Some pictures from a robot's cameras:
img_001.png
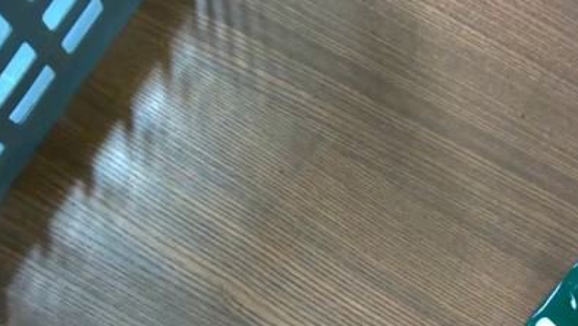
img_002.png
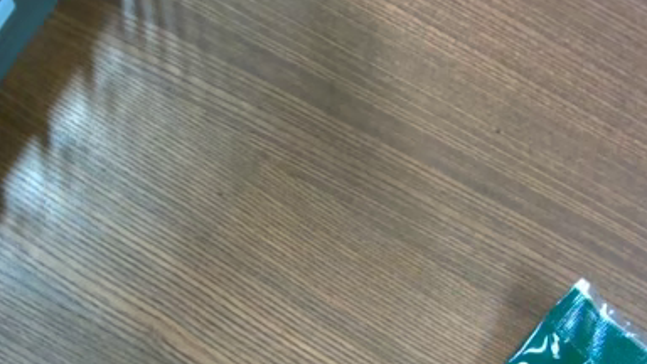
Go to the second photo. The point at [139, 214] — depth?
about 9.4 inches
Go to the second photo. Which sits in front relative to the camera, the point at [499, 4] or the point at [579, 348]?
the point at [579, 348]
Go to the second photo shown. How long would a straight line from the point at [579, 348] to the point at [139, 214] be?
about 8.3 inches
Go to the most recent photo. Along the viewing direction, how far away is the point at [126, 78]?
about 10.0 inches
